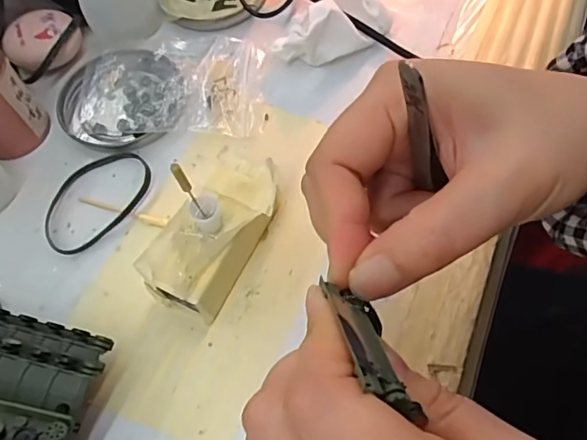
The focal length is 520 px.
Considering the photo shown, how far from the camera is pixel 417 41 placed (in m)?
0.345

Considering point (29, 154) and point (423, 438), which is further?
point (29, 154)

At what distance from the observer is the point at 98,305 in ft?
0.931

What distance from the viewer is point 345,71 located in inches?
13.53

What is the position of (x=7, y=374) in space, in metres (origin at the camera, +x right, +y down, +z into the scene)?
(-0.123, 0.066, 0.234)

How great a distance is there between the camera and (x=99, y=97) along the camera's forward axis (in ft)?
1.122

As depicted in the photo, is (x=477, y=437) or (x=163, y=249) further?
(x=163, y=249)

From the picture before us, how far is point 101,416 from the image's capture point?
0.849 feet

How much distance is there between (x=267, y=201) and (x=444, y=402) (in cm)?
13.8

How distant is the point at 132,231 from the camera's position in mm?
302

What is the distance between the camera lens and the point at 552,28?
1.101 ft

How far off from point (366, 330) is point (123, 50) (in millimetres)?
287

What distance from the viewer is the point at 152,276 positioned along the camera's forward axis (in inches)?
9.55

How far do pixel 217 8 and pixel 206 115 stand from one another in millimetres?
109

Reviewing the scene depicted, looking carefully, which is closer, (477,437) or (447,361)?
(477,437)

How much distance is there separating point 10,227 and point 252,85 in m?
0.166

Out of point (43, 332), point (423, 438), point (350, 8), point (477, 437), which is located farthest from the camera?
point (350, 8)

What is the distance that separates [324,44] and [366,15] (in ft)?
0.140

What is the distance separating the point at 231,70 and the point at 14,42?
145mm

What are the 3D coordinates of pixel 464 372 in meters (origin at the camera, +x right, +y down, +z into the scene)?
(0.083, 0.074, 0.249)

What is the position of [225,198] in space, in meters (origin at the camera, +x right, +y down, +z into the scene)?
(-0.034, -0.011, 0.268)

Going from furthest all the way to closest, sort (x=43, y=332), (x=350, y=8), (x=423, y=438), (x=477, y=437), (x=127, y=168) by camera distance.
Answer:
(x=350, y=8) > (x=127, y=168) > (x=43, y=332) > (x=477, y=437) > (x=423, y=438)

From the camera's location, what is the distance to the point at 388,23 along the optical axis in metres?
0.349
